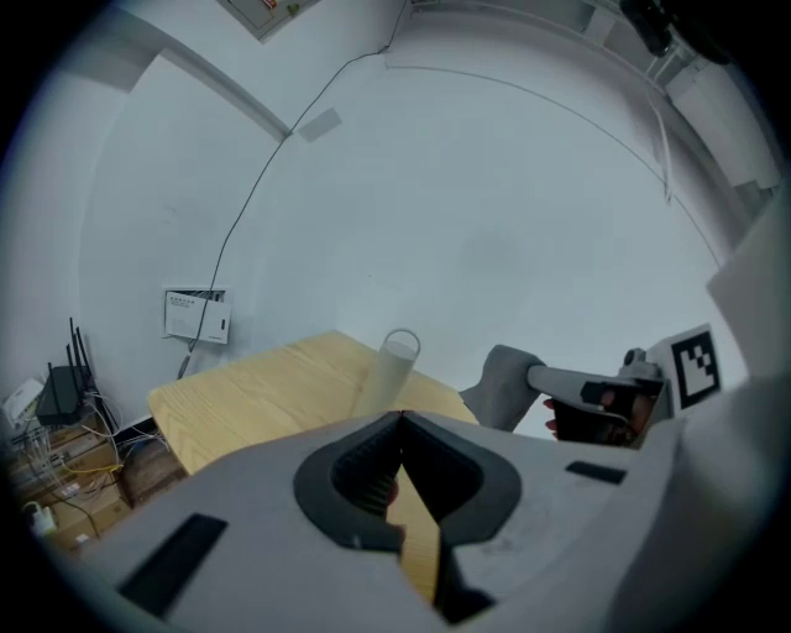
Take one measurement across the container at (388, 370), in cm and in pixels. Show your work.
Physical span ≈ 5.0 cm
Edges: (374, 369), (404, 383)
Span in the image = √((404 − 374)² + (383 − 369)²) = 33 px
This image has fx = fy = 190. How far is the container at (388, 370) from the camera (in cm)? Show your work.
Depth = focal length × physical span / span in the image = 190 × 5.0 / 33 = 28.8 cm
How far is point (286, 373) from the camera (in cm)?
36.6
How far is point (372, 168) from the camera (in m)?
0.625
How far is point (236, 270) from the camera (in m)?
0.722
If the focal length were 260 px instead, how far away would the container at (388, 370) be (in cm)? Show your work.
Depth = focal length × physical span / span in the image = 260 × 5.0 / 33 = 39.4 cm
